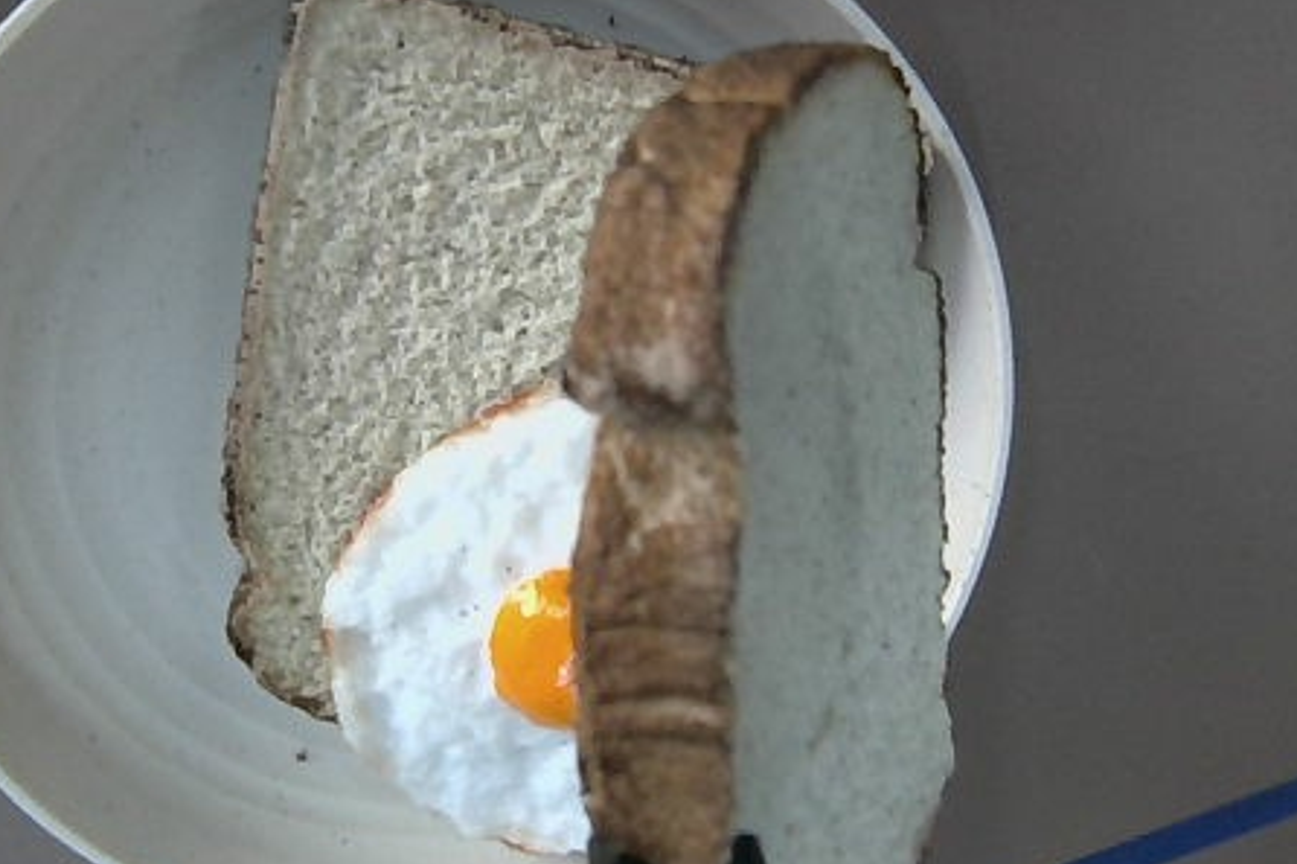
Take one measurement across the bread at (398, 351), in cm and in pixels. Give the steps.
Actual size ≈ 12.8 cm
Edge pixels: (296, 702), (497, 13)
Apparent size = √((497 − 296)² + (702 − 13)²) = 718 px
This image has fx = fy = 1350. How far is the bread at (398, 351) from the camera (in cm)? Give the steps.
Distance = focal length × actual size ÷ apparent size = 1350 × 12.8 ÷ 718 = 24.1 cm
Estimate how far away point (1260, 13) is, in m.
0.26
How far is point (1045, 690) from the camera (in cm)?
29.9
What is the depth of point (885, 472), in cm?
17.7
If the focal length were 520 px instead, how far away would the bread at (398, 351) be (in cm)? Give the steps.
Distance = focal length × actual size ÷ apparent size = 520 × 12.8 ÷ 718 = 9.3 cm
